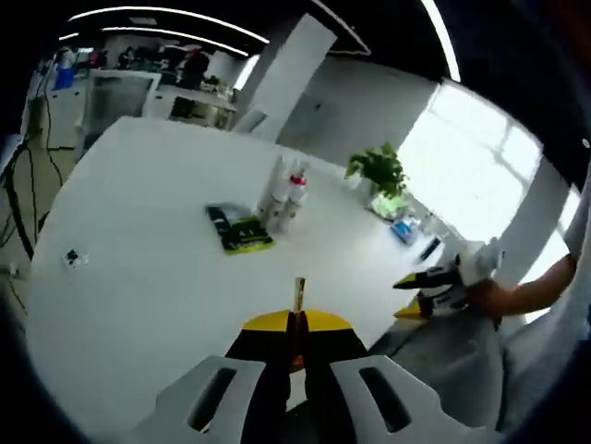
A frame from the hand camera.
A string stretched from the potted green plant @ [377, 172] to the spot at [183, 78] would measure 388 cm.
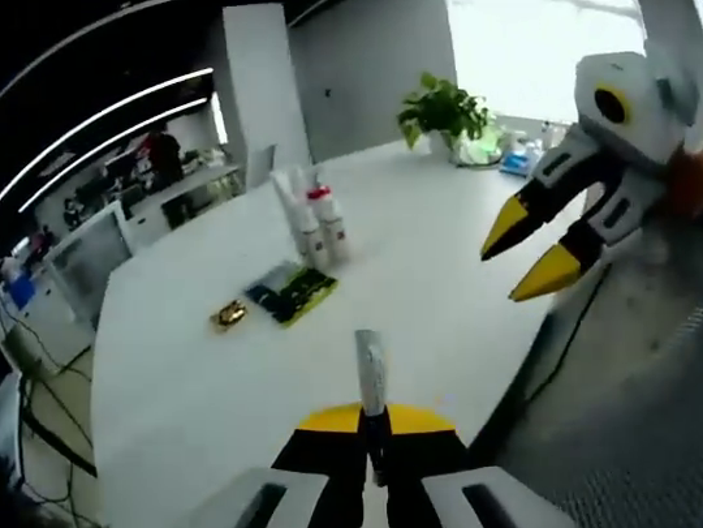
A string stretched from the potted plant @ [444, 107] to the white table @ [190, 396] would measure 117 cm.
